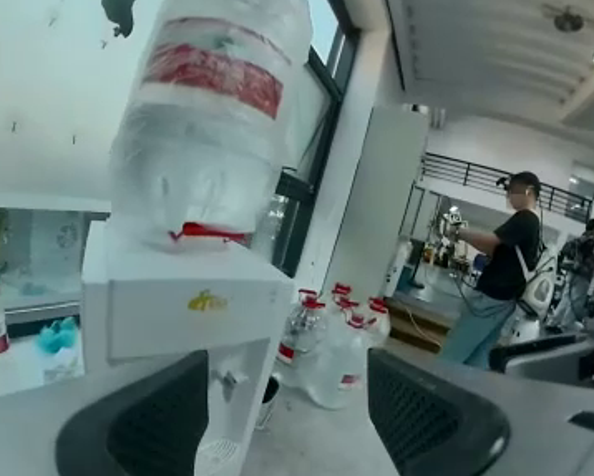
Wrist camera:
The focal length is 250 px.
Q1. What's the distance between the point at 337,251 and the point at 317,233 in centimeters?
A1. 20.6 centimeters

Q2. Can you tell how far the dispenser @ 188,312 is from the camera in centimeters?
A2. 28.3 centimeters

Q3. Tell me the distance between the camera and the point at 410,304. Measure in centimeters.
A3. 267.7 centimeters

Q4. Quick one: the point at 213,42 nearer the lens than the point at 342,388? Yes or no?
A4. yes

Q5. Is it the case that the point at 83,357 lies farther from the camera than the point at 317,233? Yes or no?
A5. no

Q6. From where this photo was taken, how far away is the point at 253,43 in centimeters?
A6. 27.0 centimeters

